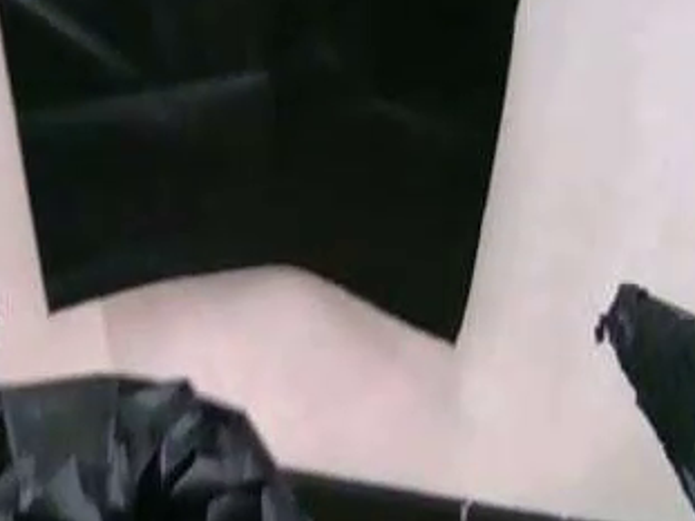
1. Depth reading at pixel (x=532, y=144)?
Looks like 46.9 cm.
2. Is the distance from the camera to pixel (x=311, y=446) smaller than the distance from the camera to pixel (x=206, y=77)?
No
3. If you stretched a string from pixel (x=564, y=285) straight to pixel (x=311, y=446), how long would it be?
About 21.5 cm apart.
4. Depth to pixel (x=363, y=77), please.
Looks like 43.5 cm.
5. Tell me the distance from the viewpoint to pixel (x=153, y=463).
I'd say 34.6 cm.
6. Say how far pixel (x=532, y=144) is from pixel (x=206, y=77).
Estimated: 20.2 cm.
7. How far is pixel (x=564, y=285) from where the picture was taken?
I'd estimate 50.7 cm.
8. the depth at pixel (x=553, y=213)?
The depth is 48.7 cm.
